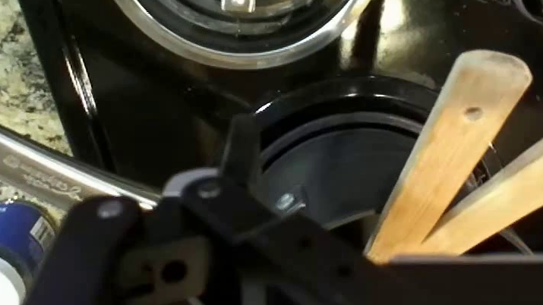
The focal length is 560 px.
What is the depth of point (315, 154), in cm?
35.5
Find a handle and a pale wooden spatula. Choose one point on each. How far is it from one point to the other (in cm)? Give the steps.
Handle: at (43, 172), depth ~ 25.1 cm
Pale wooden spatula: at (489, 80), depth ~ 19.3 cm
Difference across the image ~ 18.7 cm
Depth difference = 25.1 - 19.3 = 5.8 cm
Straight-line distance = sqrt(difference across the image**2 + depth difference**2) = sqrt(18.7**2 + 5.8**2) = 19.6 cm
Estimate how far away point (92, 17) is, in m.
0.35
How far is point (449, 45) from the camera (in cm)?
39.1
